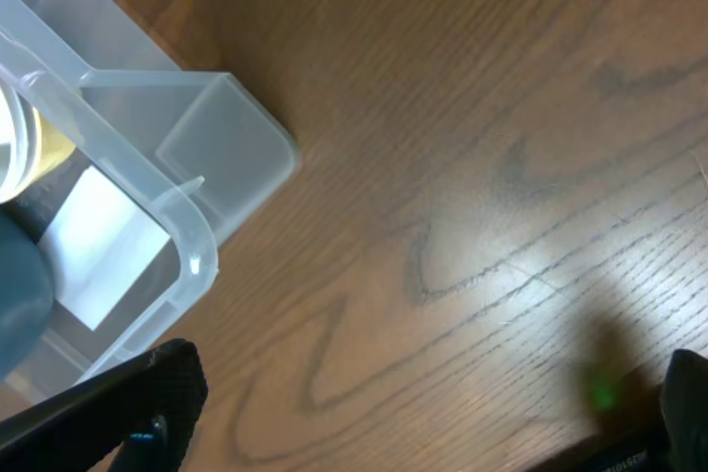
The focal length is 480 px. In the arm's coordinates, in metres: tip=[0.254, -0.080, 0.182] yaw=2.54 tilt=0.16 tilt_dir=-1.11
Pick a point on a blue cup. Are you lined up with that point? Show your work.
Blue cup: pixel (3, 275)
Spot straight below the gripper: (477, 155)
Gap right in the image ≈ -0.288 m
Gap up in the image ≈ -0.077 m
Image right, in the arm's axes = (cos(yaw), sin(yaw)) = (cos(2.54), sin(2.54)) = (-0.824, 0.566)
Image up, in the arm's axes = (-sin(yaw), cos(yaw)) = (-0.566, -0.824)
Move = gap right × image right + gap up × image up = -0.288 × (-0.824, 0.566) + (-0.077) × (-0.566, -0.824) = (0.281, -0.100) m
Goal = tip + move = (0.254, -0.080) + (0.281, -0.100) = (0.535, -0.180) m
Length of the move = √(0.281² + (-0.100)²) = 0.298 m
Lined up (within 0.02 m)? 0.298 ≥ 0.02, so no
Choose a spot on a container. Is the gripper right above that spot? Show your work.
Container: pixel (168, 126)
Spot straight below the gripper: (477, 155)
Gap right in the image ≈ -0.191 m
Gap up in the image ≈ 0.011 m
Image right, in the arm's axes = (cos(yaw), sin(yaw)) = (cos(2.54), sin(2.54)) = (-0.824, 0.566)
Image up, in the arm's axes = (-sin(yaw), cos(yaw)) = (-0.566, -0.824)
Move = gap right × image right + gap up × image up = -0.191 × (-0.824, 0.566) + 0.011 × (-0.566, -0.824) = (0.151, -0.117) m
Goal = tip + move = (0.254, -0.080) + (0.151, -0.117) = (0.405, -0.197) m
Length of the move = √(0.151² + (-0.117)²) = 0.191 m
Lined up (within 0.02 m)? 0.191 ≥ 0.02, so no
